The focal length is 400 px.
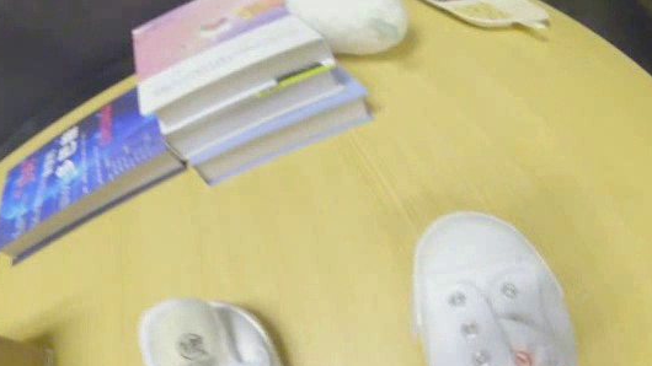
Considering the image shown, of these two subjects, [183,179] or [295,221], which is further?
[183,179]

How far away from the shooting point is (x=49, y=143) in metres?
0.460

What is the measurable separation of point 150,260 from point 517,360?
29.6 cm

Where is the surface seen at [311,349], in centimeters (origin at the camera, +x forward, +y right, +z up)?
(24.0, -0.5, -12.1)

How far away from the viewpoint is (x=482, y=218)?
9.10 inches

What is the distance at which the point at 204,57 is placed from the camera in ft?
1.104

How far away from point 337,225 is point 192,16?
0.330 metres

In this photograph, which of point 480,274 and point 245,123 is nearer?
point 480,274

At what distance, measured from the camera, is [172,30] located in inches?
16.26

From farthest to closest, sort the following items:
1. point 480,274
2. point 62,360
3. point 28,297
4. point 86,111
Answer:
point 86,111 > point 28,297 > point 62,360 > point 480,274

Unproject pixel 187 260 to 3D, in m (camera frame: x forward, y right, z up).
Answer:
(0.309, -0.113, -0.072)

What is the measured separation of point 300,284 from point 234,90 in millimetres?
184

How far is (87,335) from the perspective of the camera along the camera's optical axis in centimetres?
28.3

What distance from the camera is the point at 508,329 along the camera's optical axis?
17.7 cm

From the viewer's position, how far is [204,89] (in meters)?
0.309

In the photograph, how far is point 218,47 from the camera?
34.3 cm

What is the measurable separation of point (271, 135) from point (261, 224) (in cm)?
9.0

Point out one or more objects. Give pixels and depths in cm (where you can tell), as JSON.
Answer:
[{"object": "white ball", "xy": [341, 5]}, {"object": "table", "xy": [378, 210], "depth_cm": 29.9}, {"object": "tray", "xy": [482, 1]}]
